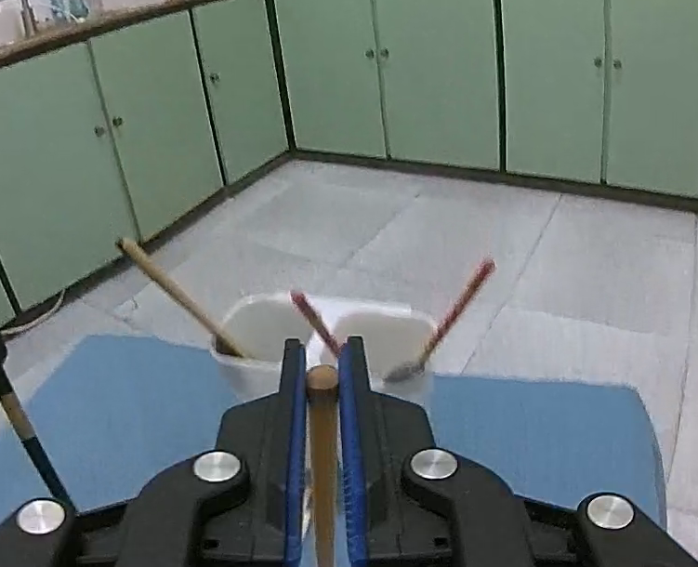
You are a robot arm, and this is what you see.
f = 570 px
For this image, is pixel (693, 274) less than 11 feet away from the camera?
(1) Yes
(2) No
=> 1
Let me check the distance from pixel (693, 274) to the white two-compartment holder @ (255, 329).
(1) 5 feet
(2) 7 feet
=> 1
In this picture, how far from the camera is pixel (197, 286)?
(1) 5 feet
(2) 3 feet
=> 1
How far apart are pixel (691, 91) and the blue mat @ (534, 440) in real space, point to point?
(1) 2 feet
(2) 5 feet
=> 2
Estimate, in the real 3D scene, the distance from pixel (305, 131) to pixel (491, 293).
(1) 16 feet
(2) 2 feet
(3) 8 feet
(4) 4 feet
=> 4
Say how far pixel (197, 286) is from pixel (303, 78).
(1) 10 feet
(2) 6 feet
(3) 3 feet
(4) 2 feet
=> 3
